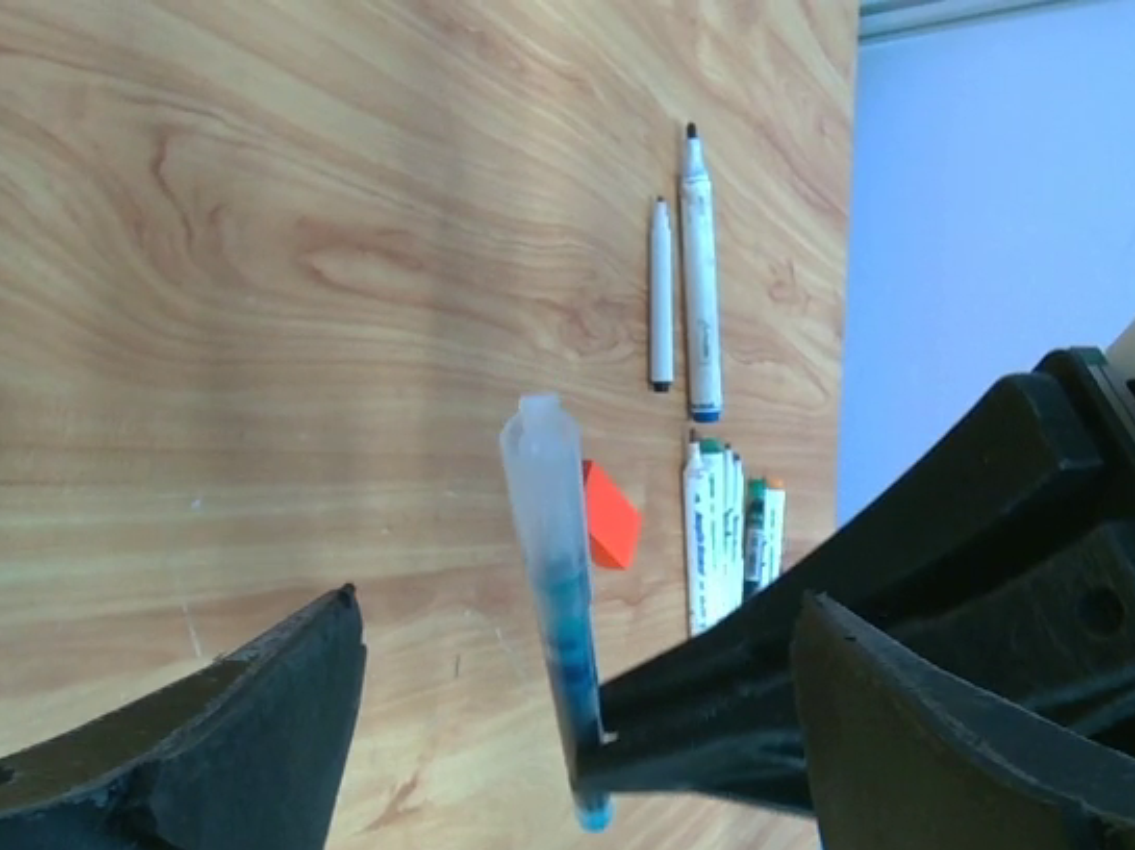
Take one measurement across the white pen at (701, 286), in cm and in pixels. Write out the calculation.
Physical span ≈ 13.7 cm
Edges: (694, 125), (707, 421)
Span in the image = √((707 − 694)² + (421 − 125)²) = 296 px
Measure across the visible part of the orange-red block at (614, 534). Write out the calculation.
Physical span ≈ 3.7 cm
Edges: (609, 477), (618, 566)
Span in the image = √((618 − 609)² + (566 − 477)²) = 89 px
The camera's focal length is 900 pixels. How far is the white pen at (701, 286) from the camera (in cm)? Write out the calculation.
Distance from the camera = focal length × physical span / span in the image = 900 × 13.7 / 296 = 41.7 cm
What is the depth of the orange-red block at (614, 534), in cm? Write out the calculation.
Distance from the camera = focal length × physical span / span in the image = 900 × 3.7 / 89 = 37.4 cm
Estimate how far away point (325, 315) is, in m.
0.236
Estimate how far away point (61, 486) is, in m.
0.178
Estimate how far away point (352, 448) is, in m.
0.246
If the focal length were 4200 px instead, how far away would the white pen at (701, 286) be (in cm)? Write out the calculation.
Distance from the camera = focal length × physical span / span in the image = 4200 × 13.7 / 296 = 194.4 cm
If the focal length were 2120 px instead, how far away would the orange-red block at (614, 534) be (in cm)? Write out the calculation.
Distance from the camera = focal length × physical span / span in the image = 2120 × 3.7 / 89 = 88.1 cm
